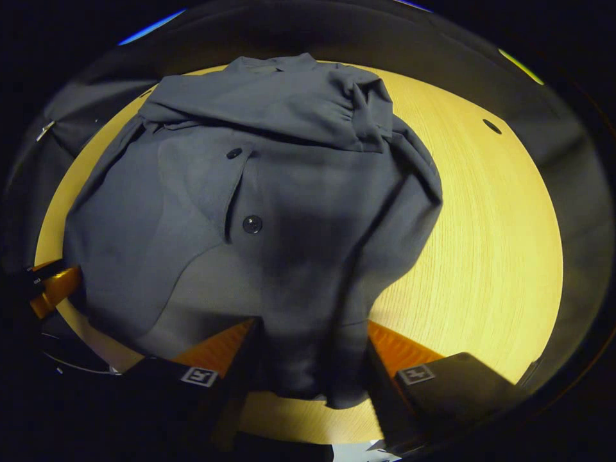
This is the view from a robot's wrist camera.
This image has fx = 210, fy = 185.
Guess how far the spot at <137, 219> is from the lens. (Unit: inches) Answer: Around 5.7 inches.
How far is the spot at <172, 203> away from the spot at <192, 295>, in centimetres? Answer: Around 9.0 centimetres.
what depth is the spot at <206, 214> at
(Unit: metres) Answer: Around 0.143 metres.
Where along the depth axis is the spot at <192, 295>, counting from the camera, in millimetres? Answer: Around 130 millimetres.
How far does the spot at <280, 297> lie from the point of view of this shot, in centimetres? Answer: Around 12.5 centimetres.
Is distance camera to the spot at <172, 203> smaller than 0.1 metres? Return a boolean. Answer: False
